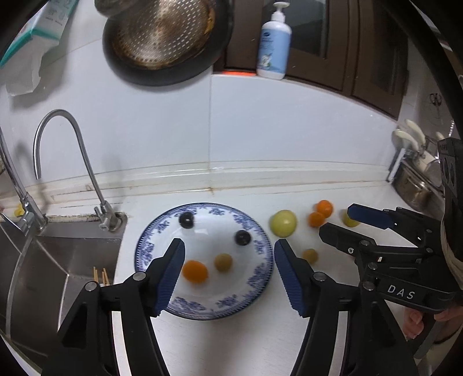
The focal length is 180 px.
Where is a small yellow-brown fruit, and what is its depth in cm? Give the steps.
Position in the image: (223, 262)
Edge pixels: (213, 263), (232, 263)
Size in the image = 232 - 213 = 19 px
Physical size ≈ 2.7 cm
Distance from the camera = focal length · physical size / size in the image = 180 · 2.7 / 19 = 25.6 cm
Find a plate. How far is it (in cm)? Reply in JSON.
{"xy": [262, 249], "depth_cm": 27.5}
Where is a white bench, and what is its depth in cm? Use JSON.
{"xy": [217, 347], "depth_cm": 16.0}
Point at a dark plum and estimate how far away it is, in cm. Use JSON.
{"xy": [187, 220], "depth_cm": 29.8}
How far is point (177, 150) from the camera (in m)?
0.345
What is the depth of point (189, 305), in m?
0.196
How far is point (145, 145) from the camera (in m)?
0.322
